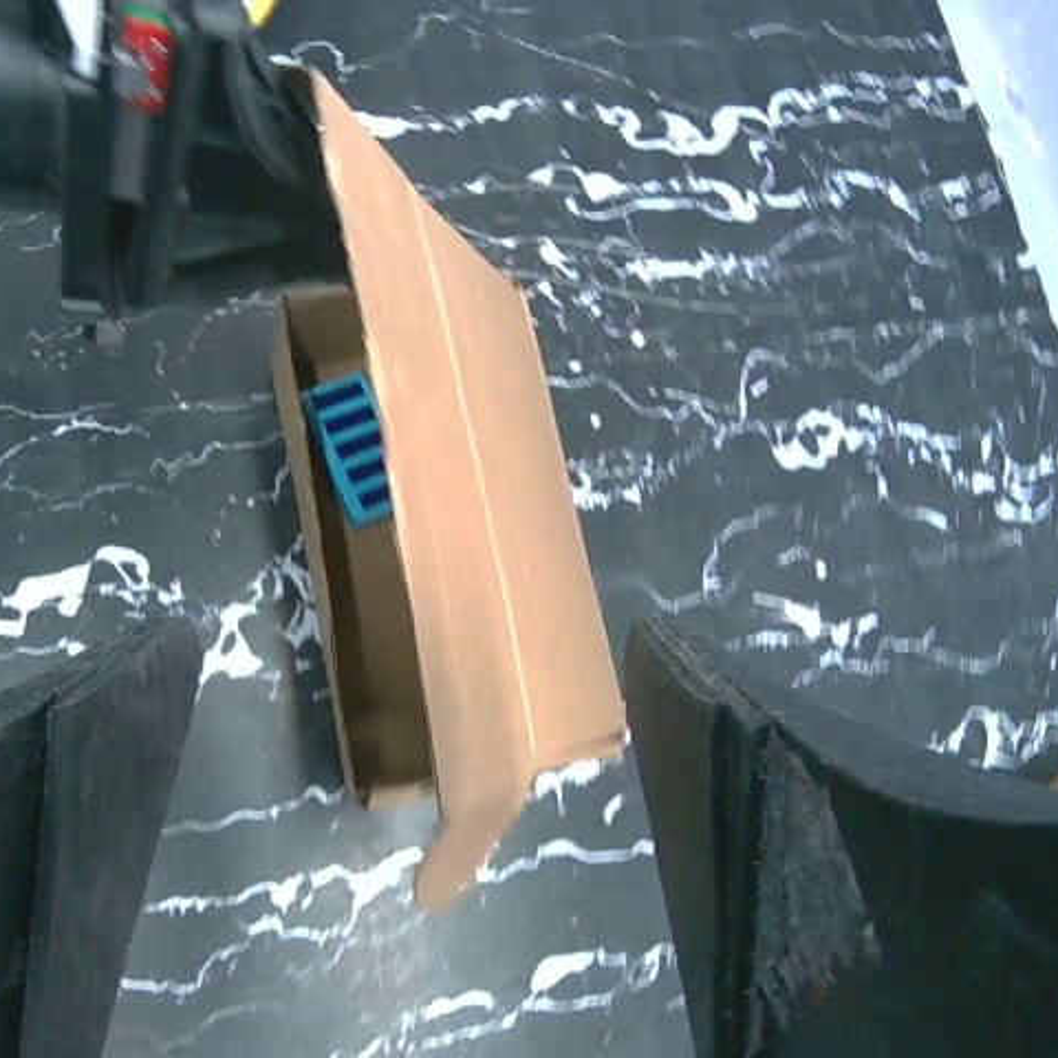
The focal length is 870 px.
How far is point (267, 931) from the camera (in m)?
0.311
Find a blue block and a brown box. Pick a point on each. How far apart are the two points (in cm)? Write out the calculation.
Blue block: pixel (340, 408), depth ≈ 34.1 cm
Brown box: pixel (472, 673), depth ≈ 20.2 cm
Difference in the image plane ≈ 9.5 cm
Depth difference = 34.1 - 20.2 = 13.9 cm
Total distance = sqrt(difference in the image plane^2 + depth difference^2) = sqrt(9.5^2 + 13.9^2) = 16.8 cm
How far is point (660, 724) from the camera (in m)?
0.130
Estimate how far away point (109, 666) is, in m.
0.117
